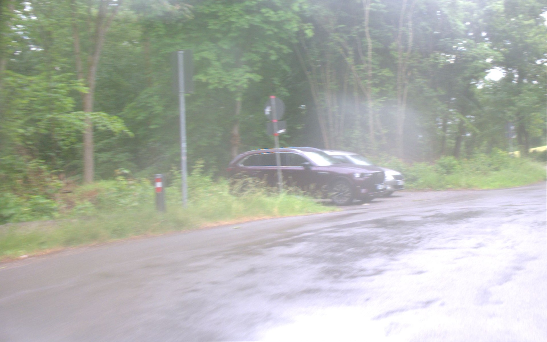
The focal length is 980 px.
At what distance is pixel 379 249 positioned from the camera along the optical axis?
1352 centimetres

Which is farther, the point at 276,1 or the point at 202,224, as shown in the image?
the point at 276,1

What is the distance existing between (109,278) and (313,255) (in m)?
2.99

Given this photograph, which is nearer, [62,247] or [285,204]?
[62,247]

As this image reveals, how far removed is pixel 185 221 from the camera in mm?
17704

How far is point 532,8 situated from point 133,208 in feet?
130

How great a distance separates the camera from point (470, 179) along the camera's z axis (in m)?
36.6

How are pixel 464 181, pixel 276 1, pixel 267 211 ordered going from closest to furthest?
pixel 267 211
pixel 464 181
pixel 276 1

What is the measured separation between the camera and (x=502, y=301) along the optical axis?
959 centimetres

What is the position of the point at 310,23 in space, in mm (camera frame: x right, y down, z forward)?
(1746, -6336, 43246)

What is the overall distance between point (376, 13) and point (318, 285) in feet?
115

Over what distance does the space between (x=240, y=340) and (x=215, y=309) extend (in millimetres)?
1270

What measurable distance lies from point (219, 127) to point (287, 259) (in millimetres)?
30573

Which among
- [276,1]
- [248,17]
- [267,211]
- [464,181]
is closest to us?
[267,211]

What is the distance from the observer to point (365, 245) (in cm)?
1408

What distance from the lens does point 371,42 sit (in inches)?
2011

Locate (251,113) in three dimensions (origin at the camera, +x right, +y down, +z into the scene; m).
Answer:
(-0.99, -2.68, 48.52)

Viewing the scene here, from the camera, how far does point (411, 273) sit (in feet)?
37.5

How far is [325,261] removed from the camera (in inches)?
490

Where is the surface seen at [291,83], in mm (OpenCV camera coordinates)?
(1071, -4571, 53766)

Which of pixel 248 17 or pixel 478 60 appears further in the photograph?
pixel 478 60

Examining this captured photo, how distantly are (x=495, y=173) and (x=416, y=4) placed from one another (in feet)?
37.1

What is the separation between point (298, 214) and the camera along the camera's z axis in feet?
70.5
